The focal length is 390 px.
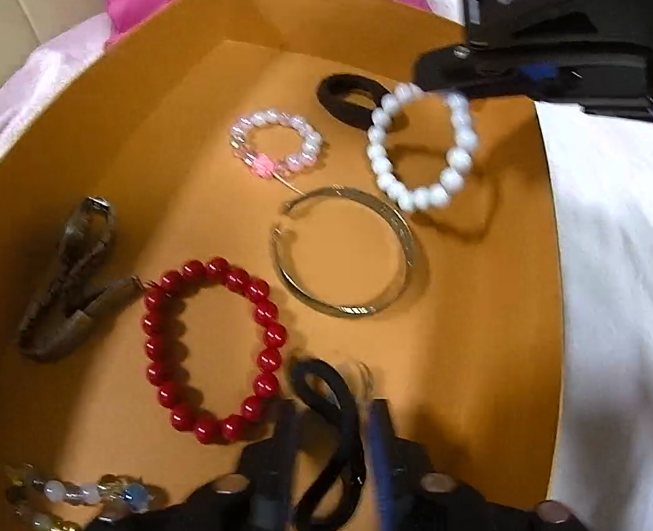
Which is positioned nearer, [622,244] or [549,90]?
[549,90]

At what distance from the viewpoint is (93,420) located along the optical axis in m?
0.110

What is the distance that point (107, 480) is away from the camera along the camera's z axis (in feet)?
0.330

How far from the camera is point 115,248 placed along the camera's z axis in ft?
0.475

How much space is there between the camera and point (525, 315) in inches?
4.84

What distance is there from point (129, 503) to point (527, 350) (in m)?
0.145

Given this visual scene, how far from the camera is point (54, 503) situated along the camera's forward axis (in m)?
0.091

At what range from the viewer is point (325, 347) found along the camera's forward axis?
141 millimetres

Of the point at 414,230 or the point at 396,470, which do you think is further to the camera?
the point at 414,230

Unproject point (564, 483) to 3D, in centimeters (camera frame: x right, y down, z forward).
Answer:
(11.0, 9.6, 12.9)

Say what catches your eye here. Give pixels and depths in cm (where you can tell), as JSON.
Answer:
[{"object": "orange tray", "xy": [18, 272], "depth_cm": 11.8}, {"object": "red bead bracelet", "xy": [213, 350]}, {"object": "pale multicolour bead strand", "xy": [80, 500]}, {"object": "silver bangle", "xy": [347, 252]}, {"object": "pink-and-clear bead bracelet", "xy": [277, 142]}, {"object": "black looped band", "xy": [349, 438]}]

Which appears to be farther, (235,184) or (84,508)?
(235,184)

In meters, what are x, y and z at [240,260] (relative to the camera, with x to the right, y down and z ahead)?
(-0.034, -0.002, 0.152)

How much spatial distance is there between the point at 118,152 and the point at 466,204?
7.13 inches

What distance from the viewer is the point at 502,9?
0.256 feet

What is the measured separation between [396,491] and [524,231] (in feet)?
0.382

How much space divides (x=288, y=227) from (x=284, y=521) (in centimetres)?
11.9

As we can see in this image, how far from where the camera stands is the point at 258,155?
0.174 meters
